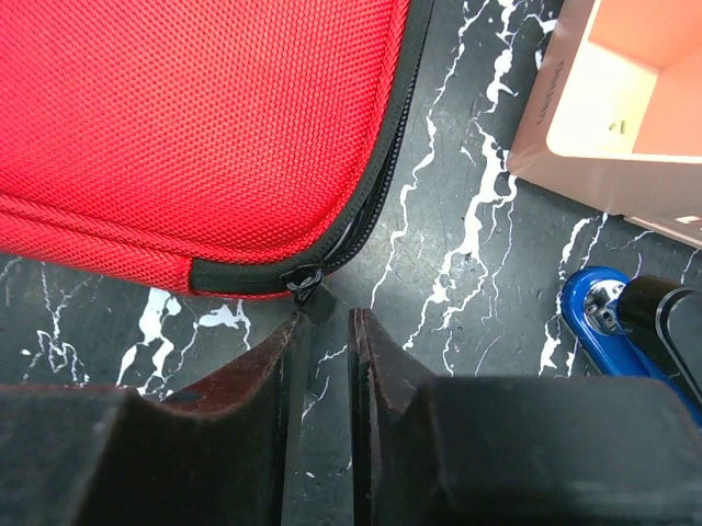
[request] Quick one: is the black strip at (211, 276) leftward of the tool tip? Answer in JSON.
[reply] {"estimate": true}
